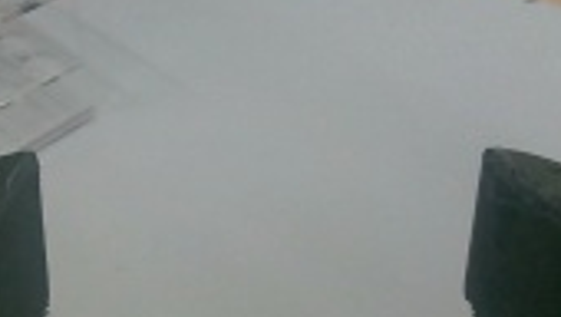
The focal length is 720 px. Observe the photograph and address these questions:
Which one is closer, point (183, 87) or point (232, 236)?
point (232, 236)

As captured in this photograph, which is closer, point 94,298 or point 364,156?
point 94,298

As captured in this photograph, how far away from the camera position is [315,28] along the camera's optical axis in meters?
0.40

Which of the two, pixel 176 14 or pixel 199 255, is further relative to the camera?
pixel 176 14

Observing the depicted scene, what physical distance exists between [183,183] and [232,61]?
0.301 ft

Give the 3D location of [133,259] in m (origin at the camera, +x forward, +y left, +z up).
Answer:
(0.279, 0.058, -0.040)

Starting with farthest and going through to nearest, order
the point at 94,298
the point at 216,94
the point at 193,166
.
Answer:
the point at 216,94 → the point at 193,166 → the point at 94,298

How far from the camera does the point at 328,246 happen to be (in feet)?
0.94

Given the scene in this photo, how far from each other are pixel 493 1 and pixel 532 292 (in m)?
0.36

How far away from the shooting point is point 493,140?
1.104ft

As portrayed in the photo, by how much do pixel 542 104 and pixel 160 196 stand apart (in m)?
0.19

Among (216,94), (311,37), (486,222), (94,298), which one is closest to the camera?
(486,222)

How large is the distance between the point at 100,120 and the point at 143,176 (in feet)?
0.15

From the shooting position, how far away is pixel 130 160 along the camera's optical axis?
31.9 cm

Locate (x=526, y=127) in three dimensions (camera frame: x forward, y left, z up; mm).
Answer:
(345, -112, 14)

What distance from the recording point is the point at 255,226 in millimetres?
294

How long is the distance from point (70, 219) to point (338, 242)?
0.363 feet

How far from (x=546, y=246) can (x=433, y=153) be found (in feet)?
0.80

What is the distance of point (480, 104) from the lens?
0.36 metres

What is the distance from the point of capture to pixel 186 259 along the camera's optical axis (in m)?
0.28

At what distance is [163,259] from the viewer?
27.9 cm

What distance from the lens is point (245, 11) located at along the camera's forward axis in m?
0.41

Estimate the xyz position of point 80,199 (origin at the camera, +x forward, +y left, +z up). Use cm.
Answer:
(30.1, 8.6, -1.8)
